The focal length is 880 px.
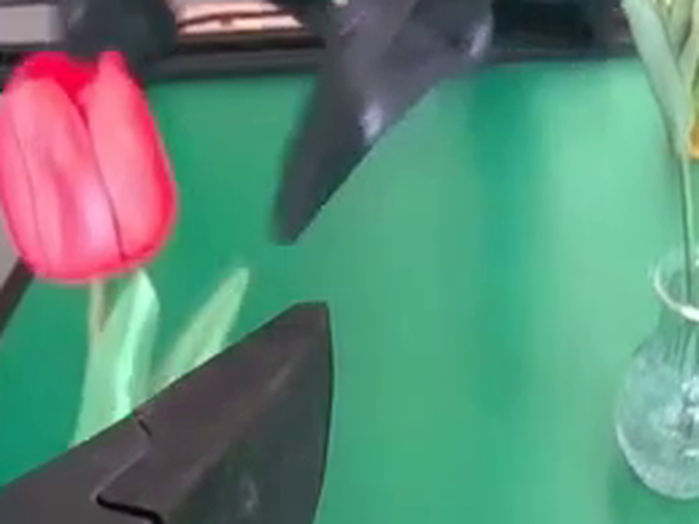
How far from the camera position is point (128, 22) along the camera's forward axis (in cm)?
22.9

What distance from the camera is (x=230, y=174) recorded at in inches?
29.72

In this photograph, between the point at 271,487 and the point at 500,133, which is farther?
the point at 500,133

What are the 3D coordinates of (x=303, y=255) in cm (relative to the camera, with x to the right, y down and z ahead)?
(-3.2, -0.6, 66.0)

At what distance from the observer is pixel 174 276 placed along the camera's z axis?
663 millimetres

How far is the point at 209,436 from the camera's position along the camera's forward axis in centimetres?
7.2

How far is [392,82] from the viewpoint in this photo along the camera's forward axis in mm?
204

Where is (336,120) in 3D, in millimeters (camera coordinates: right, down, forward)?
(-3, -33, 204)

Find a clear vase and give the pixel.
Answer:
(678, 406)

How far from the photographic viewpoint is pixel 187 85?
2.894 feet

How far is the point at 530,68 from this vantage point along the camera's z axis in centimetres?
82.0

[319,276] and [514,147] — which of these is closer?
[319,276]

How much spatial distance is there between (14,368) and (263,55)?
1.355 feet

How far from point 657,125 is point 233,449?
71.8 centimetres

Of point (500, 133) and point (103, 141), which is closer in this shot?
point (103, 141)

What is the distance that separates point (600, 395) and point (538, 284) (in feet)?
0.343

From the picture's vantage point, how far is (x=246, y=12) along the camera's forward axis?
967 millimetres

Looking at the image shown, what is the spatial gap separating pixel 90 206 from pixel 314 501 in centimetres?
13.3
